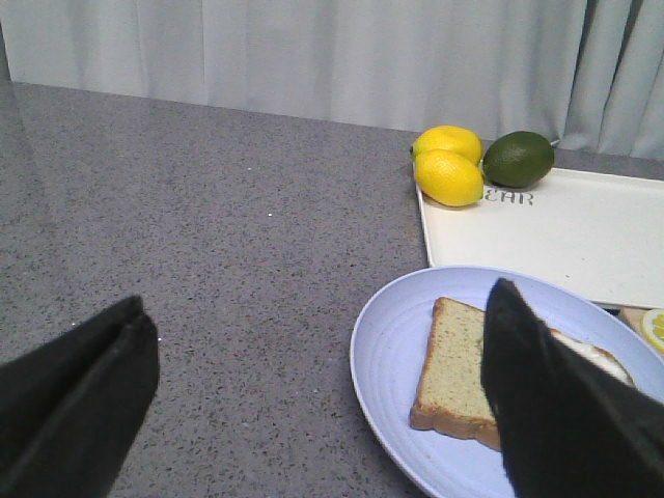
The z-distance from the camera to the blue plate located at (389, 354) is 37.4 cm.
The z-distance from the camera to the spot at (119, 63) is 74.4 cm.
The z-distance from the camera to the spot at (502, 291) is 10.2 cm.
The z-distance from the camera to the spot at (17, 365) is 7.1 cm.
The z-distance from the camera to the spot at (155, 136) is 65.7 cm.
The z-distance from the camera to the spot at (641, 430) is 6.6 cm.
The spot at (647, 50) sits 67.0 cm from the camera.
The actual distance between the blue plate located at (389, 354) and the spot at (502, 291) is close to 28.4 cm.
